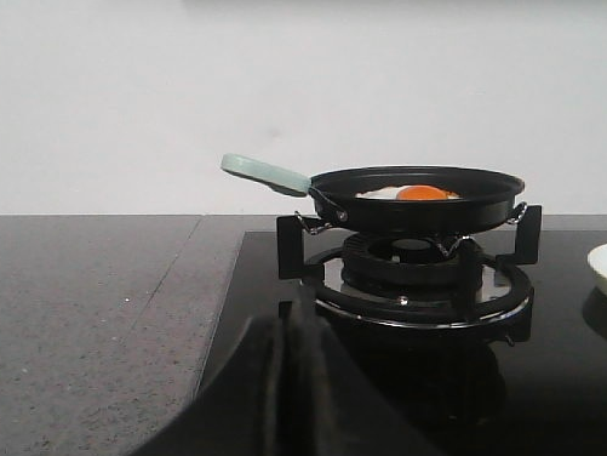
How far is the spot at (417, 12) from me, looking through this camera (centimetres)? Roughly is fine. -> ~68 cm.
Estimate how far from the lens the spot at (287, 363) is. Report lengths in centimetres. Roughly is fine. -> ~11 cm.
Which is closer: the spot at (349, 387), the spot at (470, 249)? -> The spot at (349, 387).
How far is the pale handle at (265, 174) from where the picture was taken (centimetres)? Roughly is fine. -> ~38 cm.
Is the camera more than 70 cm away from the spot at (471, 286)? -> No.
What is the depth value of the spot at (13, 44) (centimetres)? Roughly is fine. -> ~67 cm.
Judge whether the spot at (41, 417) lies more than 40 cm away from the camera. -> No.
